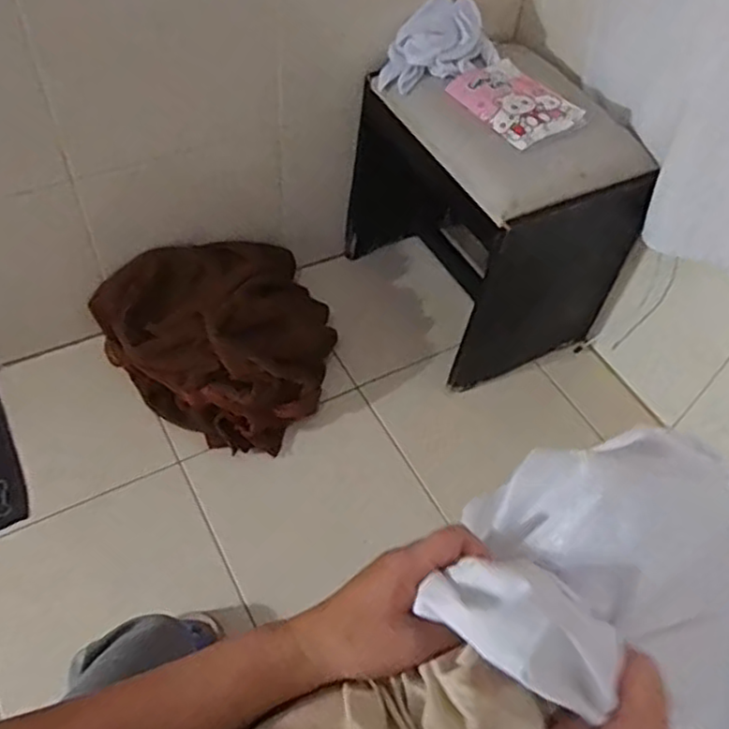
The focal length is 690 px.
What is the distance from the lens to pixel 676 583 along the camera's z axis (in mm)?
437

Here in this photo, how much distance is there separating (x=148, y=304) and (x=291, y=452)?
1.308ft

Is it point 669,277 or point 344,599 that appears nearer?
point 344,599

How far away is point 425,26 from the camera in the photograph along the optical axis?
1.287 meters

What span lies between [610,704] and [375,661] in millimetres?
128

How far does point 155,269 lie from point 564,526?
1108 mm

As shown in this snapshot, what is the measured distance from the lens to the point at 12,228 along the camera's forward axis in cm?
126.6

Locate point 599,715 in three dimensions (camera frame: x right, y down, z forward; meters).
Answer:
(0.125, 0.187, 0.368)

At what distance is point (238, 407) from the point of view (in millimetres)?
1306

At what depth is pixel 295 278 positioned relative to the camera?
5.033ft

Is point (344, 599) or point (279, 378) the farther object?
point (279, 378)

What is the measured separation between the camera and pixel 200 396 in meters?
1.311

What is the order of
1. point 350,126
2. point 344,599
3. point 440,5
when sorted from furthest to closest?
point 350,126, point 440,5, point 344,599

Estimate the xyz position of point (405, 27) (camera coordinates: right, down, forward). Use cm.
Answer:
(7.5, -61.8, 126.8)

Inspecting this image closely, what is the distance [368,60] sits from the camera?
4.490ft

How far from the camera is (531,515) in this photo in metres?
0.451

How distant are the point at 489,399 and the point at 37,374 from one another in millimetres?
923

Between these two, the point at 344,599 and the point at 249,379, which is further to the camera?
the point at 249,379

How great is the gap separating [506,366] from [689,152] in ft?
1.818

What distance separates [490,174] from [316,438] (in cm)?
59.8

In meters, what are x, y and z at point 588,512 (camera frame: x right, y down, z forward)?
(0.135, 0.089, 0.416)

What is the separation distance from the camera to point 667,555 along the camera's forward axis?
41.4 centimetres

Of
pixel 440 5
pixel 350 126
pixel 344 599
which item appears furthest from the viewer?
pixel 350 126
